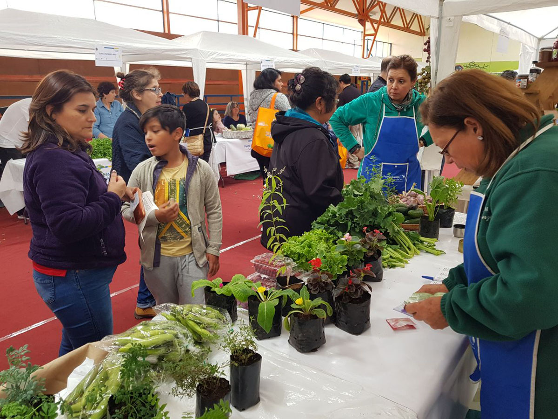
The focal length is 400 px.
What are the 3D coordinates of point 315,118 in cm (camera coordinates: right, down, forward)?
(22, -54, 238)

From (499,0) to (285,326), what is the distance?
3.26 m

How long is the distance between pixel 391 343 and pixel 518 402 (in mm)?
389

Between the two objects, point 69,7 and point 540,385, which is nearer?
point 540,385

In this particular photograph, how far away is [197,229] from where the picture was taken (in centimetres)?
226

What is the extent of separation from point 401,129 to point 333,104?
1054 mm

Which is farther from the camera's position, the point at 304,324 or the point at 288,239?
the point at 288,239

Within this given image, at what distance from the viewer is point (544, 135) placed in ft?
3.43

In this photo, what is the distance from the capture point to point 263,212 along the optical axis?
2.12 m

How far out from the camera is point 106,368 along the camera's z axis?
1085 millimetres

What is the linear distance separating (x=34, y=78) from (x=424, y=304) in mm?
12193

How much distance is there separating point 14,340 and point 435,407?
2.92 metres

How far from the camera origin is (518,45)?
68.0 feet

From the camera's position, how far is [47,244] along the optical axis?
171cm

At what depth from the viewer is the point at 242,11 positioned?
1404cm

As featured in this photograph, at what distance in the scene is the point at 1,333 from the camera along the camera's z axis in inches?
117

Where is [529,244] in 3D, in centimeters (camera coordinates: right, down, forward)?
(58, 8, 93)

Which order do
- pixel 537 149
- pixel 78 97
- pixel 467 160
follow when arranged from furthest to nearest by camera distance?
pixel 78 97 → pixel 467 160 → pixel 537 149

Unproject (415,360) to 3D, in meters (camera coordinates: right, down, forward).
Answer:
(0.44, 0.49, 1.30)

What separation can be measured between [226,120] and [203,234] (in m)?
6.34

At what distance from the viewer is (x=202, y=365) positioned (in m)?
1.06

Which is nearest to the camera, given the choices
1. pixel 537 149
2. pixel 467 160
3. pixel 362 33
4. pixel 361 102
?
pixel 537 149

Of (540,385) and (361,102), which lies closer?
(540,385)
